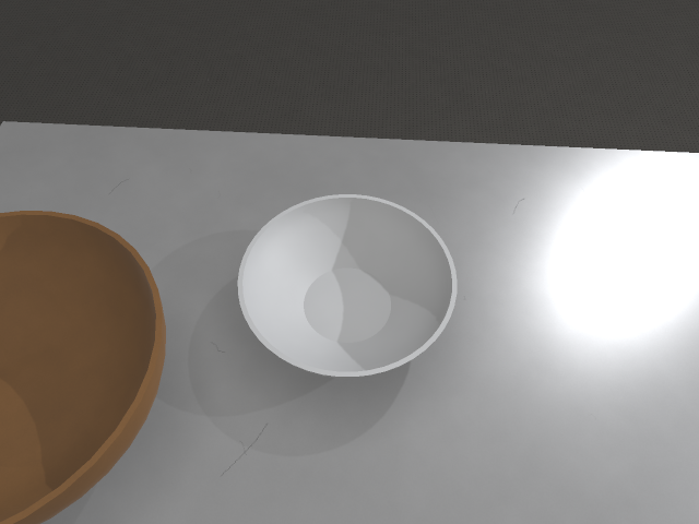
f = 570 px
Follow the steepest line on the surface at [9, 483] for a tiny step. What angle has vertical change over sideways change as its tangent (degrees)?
Approx. 15 deg

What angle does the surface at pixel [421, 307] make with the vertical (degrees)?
Approx. 52 deg

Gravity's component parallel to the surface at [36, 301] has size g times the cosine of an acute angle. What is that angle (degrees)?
Approx. 44 deg

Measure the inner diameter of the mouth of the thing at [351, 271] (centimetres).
Approx. 12.3 cm

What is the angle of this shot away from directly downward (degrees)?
Approx. 36 deg

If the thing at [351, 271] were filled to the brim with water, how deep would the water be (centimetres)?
Approx. 3.2 cm

